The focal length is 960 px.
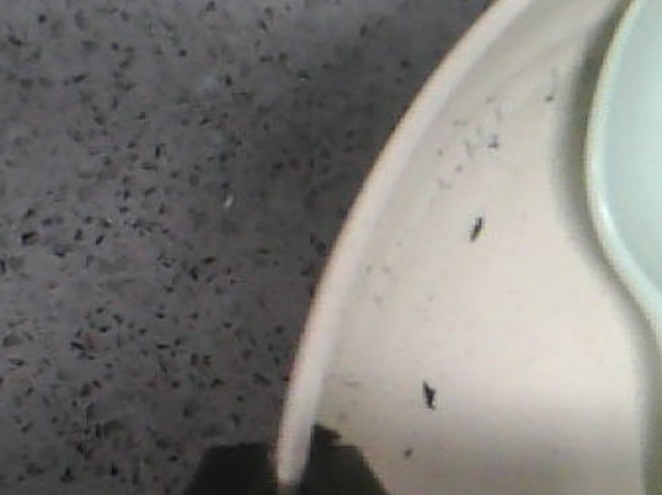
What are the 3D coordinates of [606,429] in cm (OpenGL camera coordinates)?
(4.8, -3.2, -17.0)

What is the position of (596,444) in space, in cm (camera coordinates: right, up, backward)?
(4.6, -3.4, -16.9)

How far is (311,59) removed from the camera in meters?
0.183

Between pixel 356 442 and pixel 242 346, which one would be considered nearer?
pixel 356 442

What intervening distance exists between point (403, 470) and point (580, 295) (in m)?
0.046

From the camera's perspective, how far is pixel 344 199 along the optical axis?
0.594ft

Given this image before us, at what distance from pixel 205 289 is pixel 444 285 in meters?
0.046

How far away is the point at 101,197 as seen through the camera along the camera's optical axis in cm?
17.1

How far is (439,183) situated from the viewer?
0.151m

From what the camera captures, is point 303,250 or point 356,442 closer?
point 356,442

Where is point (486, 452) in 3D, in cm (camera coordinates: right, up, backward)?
(2.5, -3.3, -15.6)

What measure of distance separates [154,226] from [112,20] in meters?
0.038

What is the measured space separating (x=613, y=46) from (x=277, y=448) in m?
0.093

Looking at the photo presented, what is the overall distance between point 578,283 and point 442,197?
1.30 inches

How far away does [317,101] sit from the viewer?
182mm

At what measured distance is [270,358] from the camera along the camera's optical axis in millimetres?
174

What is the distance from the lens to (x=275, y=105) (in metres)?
0.180

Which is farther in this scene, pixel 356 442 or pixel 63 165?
pixel 63 165

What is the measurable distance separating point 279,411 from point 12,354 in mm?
48

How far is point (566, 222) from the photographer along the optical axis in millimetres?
167

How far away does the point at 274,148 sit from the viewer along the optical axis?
0.587 ft
